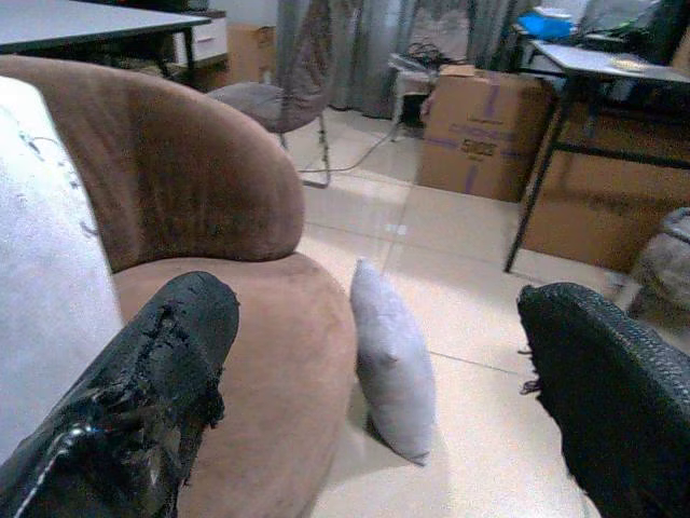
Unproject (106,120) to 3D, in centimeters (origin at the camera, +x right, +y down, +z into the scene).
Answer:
(-42.4, -24.1, 76.9)

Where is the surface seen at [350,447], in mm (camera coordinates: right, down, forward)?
(9, 415, 959)

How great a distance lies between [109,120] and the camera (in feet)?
2.53

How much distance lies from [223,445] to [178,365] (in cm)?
49.8

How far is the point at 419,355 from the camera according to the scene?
2.682 feet

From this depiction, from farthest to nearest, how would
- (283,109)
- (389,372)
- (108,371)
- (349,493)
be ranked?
(283,109)
(349,493)
(389,372)
(108,371)

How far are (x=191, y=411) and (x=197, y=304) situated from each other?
0.062ft

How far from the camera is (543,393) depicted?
0.10 meters

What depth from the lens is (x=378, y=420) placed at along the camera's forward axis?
89.1cm

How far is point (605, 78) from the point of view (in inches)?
46.07

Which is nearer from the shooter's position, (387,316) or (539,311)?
(539,311)

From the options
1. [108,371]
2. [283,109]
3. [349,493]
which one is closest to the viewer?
[108,371]

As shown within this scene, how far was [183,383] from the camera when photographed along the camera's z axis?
7.2cm

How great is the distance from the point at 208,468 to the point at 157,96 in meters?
0.64

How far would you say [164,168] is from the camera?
0.80 m

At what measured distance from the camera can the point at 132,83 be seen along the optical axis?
791 millimetres

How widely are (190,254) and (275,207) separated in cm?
19.3

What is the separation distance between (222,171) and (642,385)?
80.3cm

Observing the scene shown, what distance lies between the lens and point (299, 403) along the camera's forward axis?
588 mm

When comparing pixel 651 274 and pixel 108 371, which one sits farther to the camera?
pixel 651 274

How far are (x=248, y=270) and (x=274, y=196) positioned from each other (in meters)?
0.15

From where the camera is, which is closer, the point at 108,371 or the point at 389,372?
the point at 108,371

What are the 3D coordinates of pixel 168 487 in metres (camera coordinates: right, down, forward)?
(-0.028, 0.036, 0.068)
